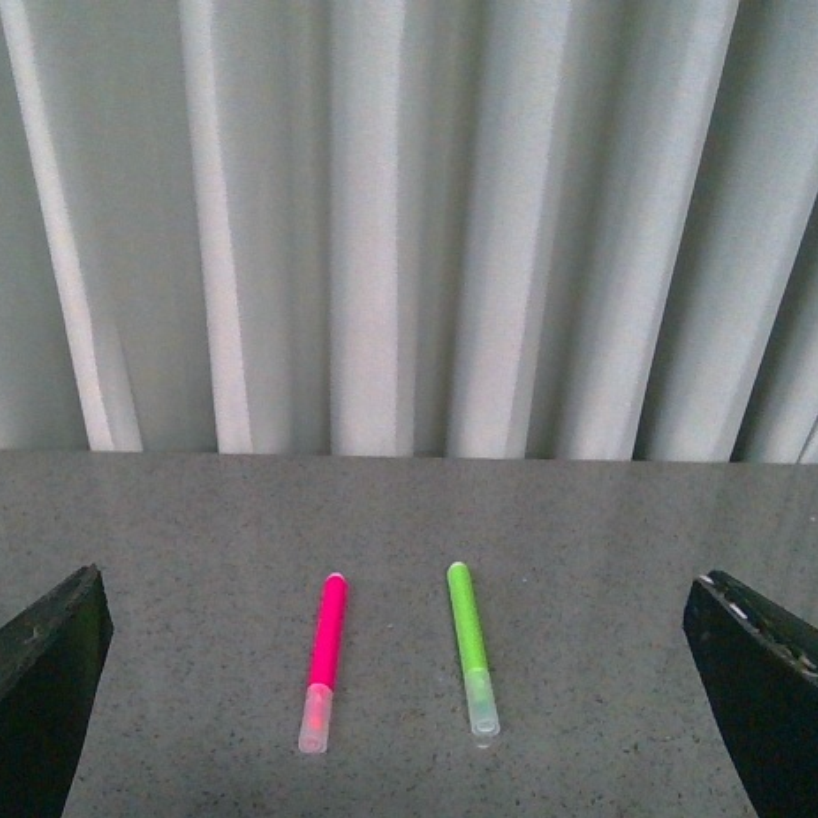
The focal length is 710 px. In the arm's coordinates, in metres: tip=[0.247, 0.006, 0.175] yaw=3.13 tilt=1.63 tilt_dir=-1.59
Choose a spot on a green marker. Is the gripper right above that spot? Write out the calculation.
Green marker: pixel (470, 636)
Where the gripper would land: below the picture
Error right in the picture ≈ 0.073 m
Error up in the picture ≈ 0.252 m
Picture right, in the arm's axes = (cos(yaw), sin(yaw)) = (cos(3.13), sin(3.13)) = (-1.000, 0.012)
Picture up, in the arm's axes = (-sin(yaw), cos(yaw)) = (-0.012, -1.000)
Move = error right · picture right + error up · picture up = 0.073 · (-1.000, 0.012) + 0.252 · (-0.012, -1.000) = (-0.076, -0.251) m
Target = tip + move = (0.247, 0.006) + (-0.076, -0.251) = (0.171, -0.245) m
Distance to move = √((-0.076)² + (-0.251)²) = 0.262 m
Lined up (within 0.02 m)? 0.262 ≥ 0.02, so no
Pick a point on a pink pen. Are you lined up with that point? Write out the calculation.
Pink pen: pixel (333, 605)
Where the gripper would land: below the picture
Error right in the picture ≈ -0.012 m
Error up in the picture ≈ 0.282 m
Picture right, in the arm's axes = (cos(yaw), sin(yaw)) = (cos(3.13), sin(3.13)) = (-1.000, 0.012)
Picture up, in the arm's axes = (-sin(yaw), cos(yaw)) = (-0.012, -1.000)
Move = error right · picture right + error up · picture up = -0.012 · (-1.000, 0.012) + 0.282 · (-0.012, -1.000) = (0.009, -0.282) m
Target = tip + move = (0.247, 0.006) + (0.009, -0.282) = (0.256, -0.276) m
Distance to move = √(0.009² + (-0.282)²) = 0.282 m
Lined up (within 0.02 m)? 0.282 ≥ 0.02, so no
